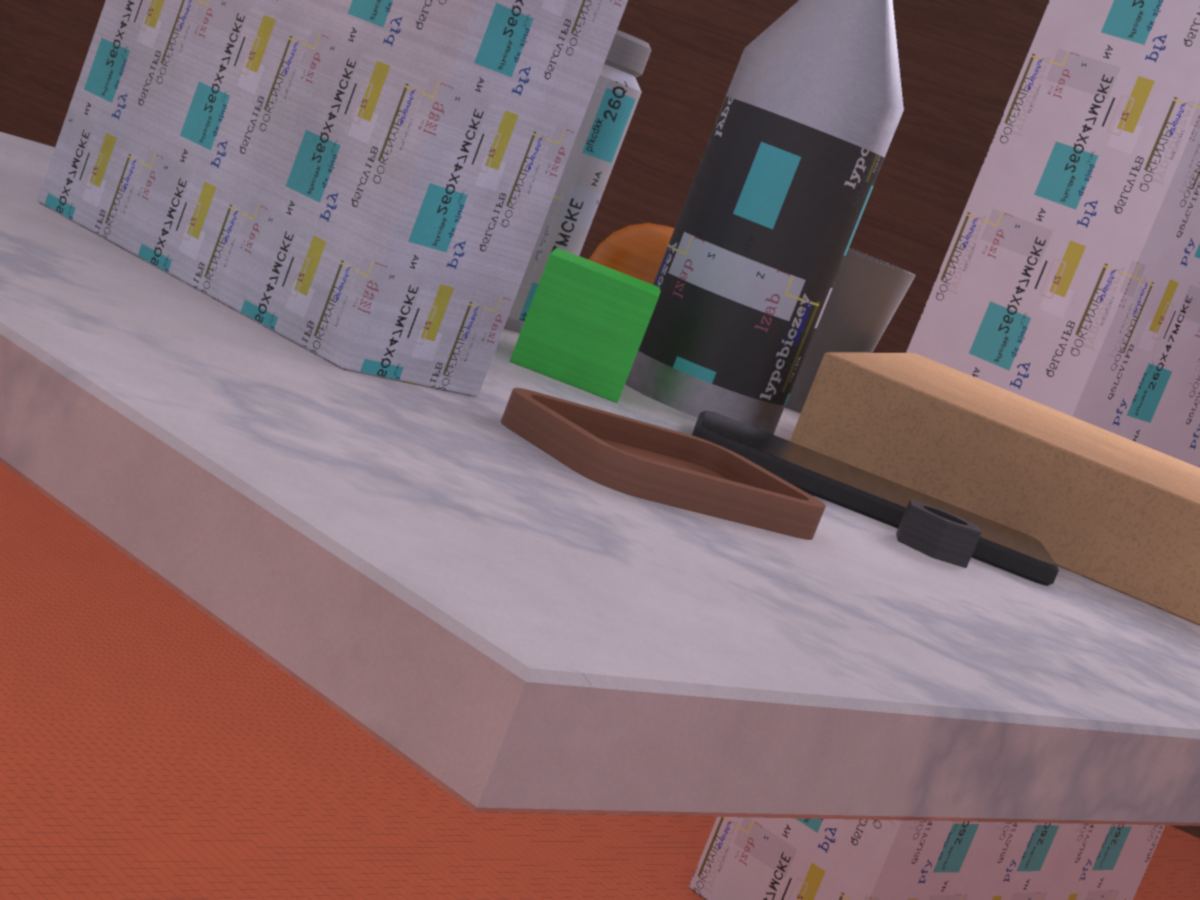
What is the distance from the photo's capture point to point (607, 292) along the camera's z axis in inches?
32.76

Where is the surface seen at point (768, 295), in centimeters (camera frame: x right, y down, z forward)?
(6.7, -6.2, 88.3)

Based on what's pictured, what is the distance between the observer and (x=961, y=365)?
7.520 feet

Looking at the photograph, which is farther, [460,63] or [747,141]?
[747,141]

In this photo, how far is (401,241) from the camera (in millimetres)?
665

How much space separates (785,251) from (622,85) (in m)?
0.107

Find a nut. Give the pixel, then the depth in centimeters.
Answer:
[938,533], 75.4 centimeters

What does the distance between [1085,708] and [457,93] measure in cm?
25.6

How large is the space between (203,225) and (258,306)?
4.1 centimetres

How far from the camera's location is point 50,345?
53.8 cm

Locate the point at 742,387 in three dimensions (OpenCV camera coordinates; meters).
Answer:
(0.057, -0.025, 0.889)

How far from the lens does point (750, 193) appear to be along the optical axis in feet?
2.881

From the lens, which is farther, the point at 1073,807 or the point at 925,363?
the point at 925,363

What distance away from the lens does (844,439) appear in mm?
884

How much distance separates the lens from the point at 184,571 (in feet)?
1.575

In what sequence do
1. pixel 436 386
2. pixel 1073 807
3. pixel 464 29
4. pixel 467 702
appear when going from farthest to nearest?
pixel 436 386
pixel 464 29
pixel 1073 807
pixel 467 702

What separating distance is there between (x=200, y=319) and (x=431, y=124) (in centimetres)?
9.1

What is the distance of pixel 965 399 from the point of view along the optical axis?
0.922 meters

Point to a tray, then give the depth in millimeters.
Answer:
(656, 476), 647 millimeters
